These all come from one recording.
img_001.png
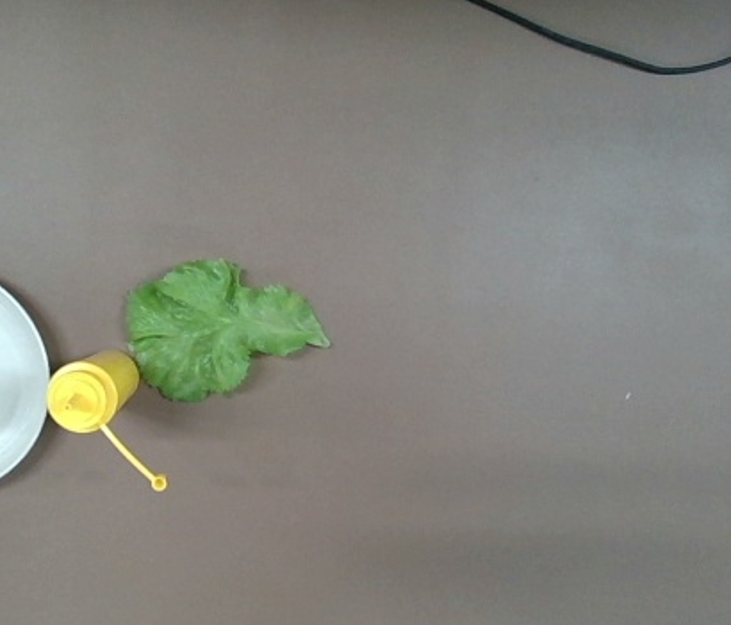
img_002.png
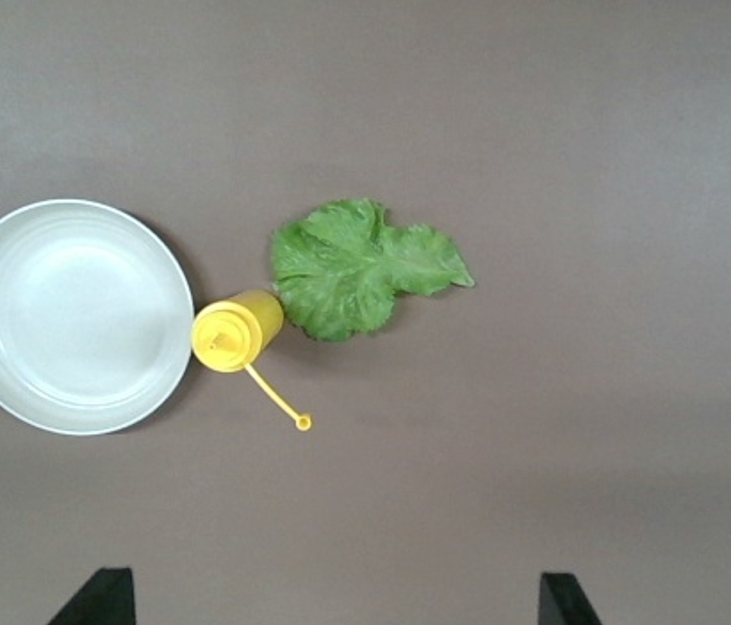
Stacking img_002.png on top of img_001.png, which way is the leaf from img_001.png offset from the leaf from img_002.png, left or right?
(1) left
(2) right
(1)

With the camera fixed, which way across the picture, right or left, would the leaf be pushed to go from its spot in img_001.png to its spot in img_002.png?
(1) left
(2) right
(2)

